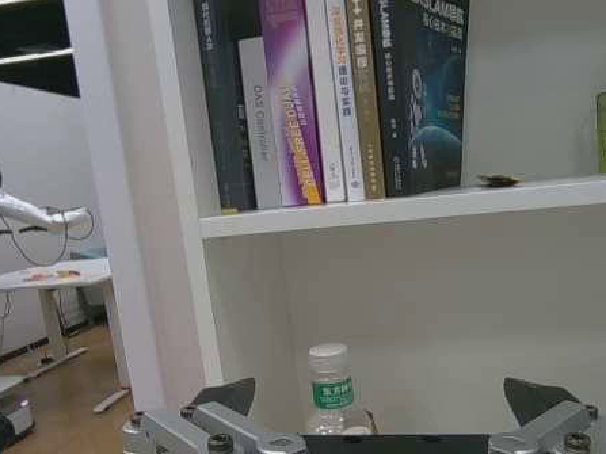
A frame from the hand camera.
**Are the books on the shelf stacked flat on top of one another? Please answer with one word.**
No

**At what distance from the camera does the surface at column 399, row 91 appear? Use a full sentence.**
From the viewpoint of this photo, the surface at column 399, row 91 is 480 mm away.

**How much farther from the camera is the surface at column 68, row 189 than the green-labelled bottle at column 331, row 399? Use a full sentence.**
The range offset of the surface at column 68, row 189 beyond the green-labelled bottle at column 331, row 399 is 4342 mm.

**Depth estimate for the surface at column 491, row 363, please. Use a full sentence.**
The photo places the surface at column 491, row 363 at a depth of 664 mm.

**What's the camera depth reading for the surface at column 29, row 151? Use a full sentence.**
The surface at column 29, row 151 has a depth from the camera of 4518 mm.

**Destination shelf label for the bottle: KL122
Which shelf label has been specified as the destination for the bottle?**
Shelf label KL122

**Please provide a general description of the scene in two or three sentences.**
A white shelving unit holds a row of upright books on one shelf, and a clear plastic bottle stands in the compartment beneath it. The two jaws of a gripper are visible along the bottom edge of the photo. On the left, beyond the shelving, a white robotic arm and a white table can be seen in the room.

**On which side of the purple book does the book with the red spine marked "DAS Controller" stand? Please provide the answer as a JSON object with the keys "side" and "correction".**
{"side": "left", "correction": "The spine marked DAS Controller is light grey or white, not red."}

